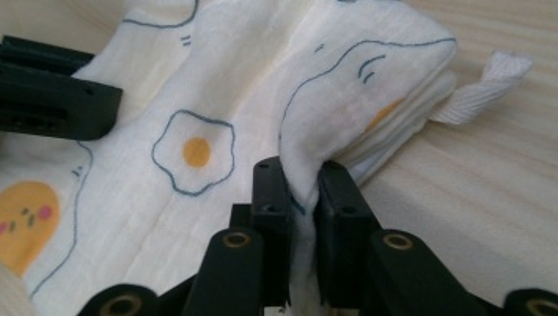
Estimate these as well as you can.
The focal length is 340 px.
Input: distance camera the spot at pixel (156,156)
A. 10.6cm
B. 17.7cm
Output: A
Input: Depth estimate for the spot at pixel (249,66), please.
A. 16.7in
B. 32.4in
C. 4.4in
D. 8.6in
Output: C
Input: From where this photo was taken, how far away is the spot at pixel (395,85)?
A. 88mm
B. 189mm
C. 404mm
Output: A
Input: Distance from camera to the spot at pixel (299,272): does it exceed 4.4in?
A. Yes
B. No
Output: B
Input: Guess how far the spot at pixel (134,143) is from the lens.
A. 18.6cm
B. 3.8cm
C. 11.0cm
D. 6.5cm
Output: C
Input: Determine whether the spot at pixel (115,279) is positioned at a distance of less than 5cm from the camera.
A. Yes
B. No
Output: B
